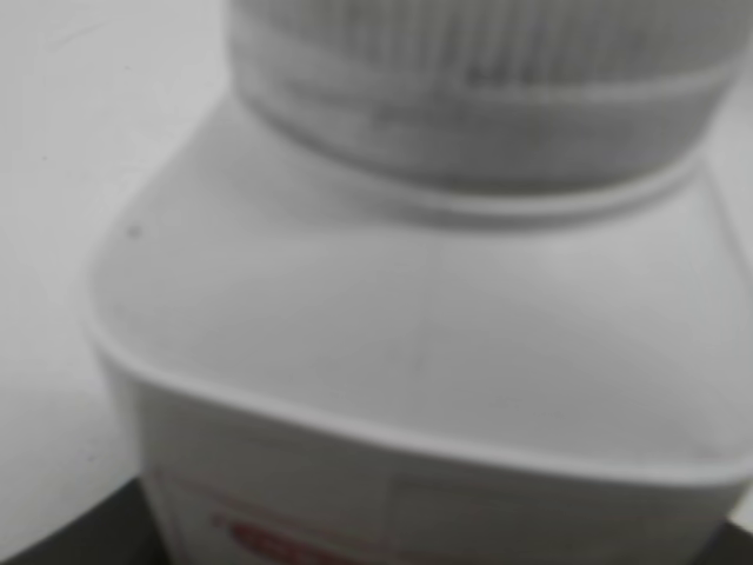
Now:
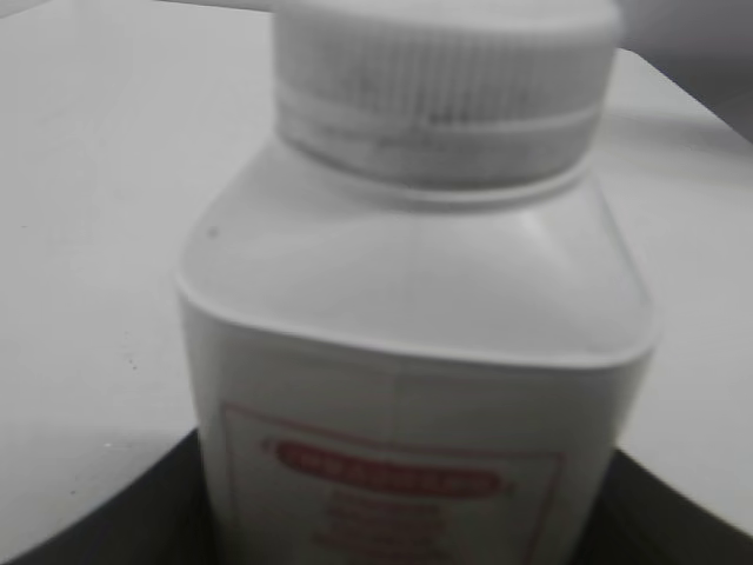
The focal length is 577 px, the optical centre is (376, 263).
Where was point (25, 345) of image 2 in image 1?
[53, 295]
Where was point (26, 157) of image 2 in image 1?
[56, 81]
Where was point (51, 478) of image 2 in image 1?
[80, 446]
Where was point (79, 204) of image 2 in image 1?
[110, 136]
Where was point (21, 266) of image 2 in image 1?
[50, 205]
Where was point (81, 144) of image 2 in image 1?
[113, 68]
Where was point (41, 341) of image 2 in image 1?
[71, 291]
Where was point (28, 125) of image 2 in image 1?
[58, 46]
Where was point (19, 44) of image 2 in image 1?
out of view
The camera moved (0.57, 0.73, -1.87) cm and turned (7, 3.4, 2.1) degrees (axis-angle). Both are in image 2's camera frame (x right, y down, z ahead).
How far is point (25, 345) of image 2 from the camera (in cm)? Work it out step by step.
Match in image 1: (53, 295)
Lens distortion: small
Corrected for the turn = (53, 295) rotated by (-7, -3.4, -2.1) degrees = (4, 382)
Parallax in y = 382 - 345 = 37 px
Pixels from centre = 382 - 263 = 119 px
Depth = (focal length * move down - pixels from centre * move ahead) / parallax = (577 * 0.73 - 119 * (-1.87)) / 37 = (421.21 - (-222.53)) / 37 = 643.74 / 37 = 17.4 cm
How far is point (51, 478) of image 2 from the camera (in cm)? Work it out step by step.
Match in image 1: (80, 446)
Lens distortion: small
Corrected for the turn = (80, 446) rotated by (-7, -3.4, -2.1) degrees = (28, 548)
Parallax in y = 548 - 478 = 70 px
Pixels from centre = 548 - 263 = 285 px
Depth = (focal length * move down - pixels from centre * move ahead) / parallax = (577 * 0.73 - 285 * (-1.87)) / 70 = (421.21 - (-532.95)) / 70 = 954.16 / 70 = 13.6 cm
